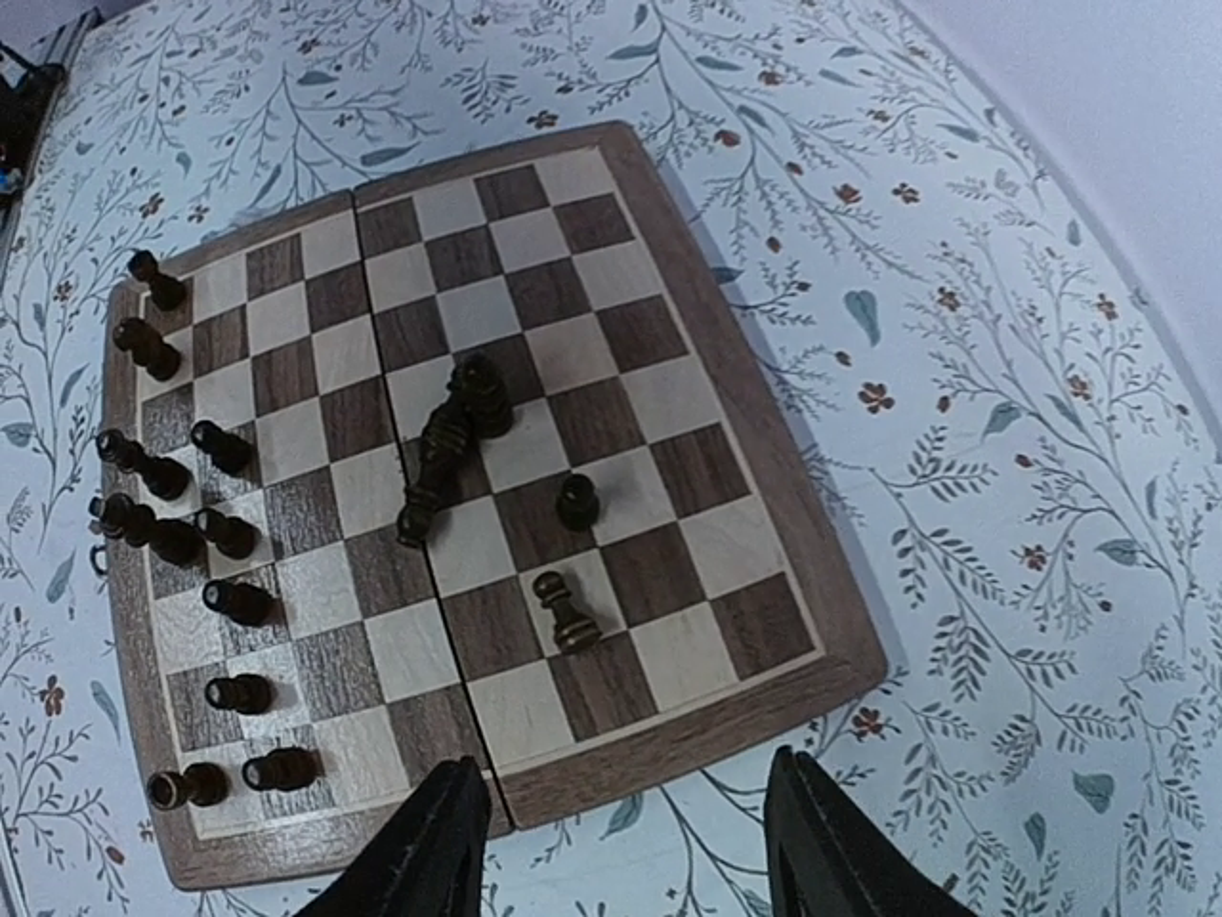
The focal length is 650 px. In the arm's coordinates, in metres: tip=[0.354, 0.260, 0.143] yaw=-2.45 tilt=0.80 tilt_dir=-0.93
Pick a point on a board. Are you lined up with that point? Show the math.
Board: pixel (545, 256)
Going straight down, the gripper lands at: (605, 735)
Error right in the picture ~ -0.022 m
Error up in the picture ~ 0.190 m
Picture right, in the arm's axes = (cos(yaw), sin(yaw)) = (cos(-2.45), sin(-2.45)) = (-0.770, -0.638)
Picture up, in the arm's axes = (-sin(yaw), cos(yaw)) = (0.638, -0.770)
Move = error right * picture right + error up * picture up = -0.022 * (-0.770, -0.638) + 0.190 * (0.638, -0.770) = (0.138, -0.132) m
New position = tip + move = (0.354, 0.260) + (0.138, -0.132) = (0.492, 0.128) m
Length of the move = sqrt(0.138**2 + (-0.132)**2) = 0.191 m
Lined up (within 0.02 m)? 0.191 >= 0.02, so no
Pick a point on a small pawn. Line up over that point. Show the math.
Small pawn: pixel (138, 339)
Going straight down, the gripper lands at: (605, 735)
Error right in the picture ~ -0.191 m
Error up in the picture ~ 0.140 m
Picture right, in the arm's axes = (cos(yaw), sin(yaw)) = (cos(-2.45), sin(-2.45)) = (-0.770, -0.638)
Picture up, in the arm's axes = (-sin(yaw), cos(yaw)) = (0.638, -0.770)
Move = error right * picture right + error up * picture up = -0.191 * (-0.770, -0.638) + 0.140 * (0.638, -0.770) = (0.236, 0.014) m
New position = tip + move = (0.354, 0.260) + (0.236, 0.014) = (0.590, 0.274) m
Length of the move = sqrt(0.236**2 + 0.014**2) = 0.236 m
Already lined up (within 0.02 m)? 0.236 >= 0.02, so no
